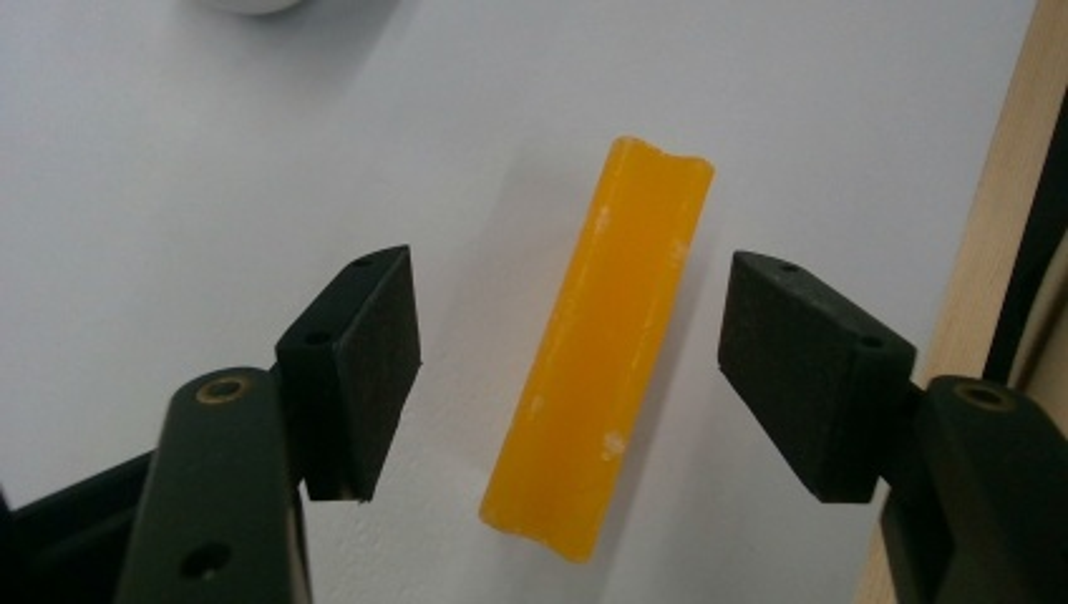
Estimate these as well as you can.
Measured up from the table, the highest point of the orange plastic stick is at 6.3 centimetres.
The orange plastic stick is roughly 2.6 centimetres across.
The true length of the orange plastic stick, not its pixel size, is 10.1 centimetres.
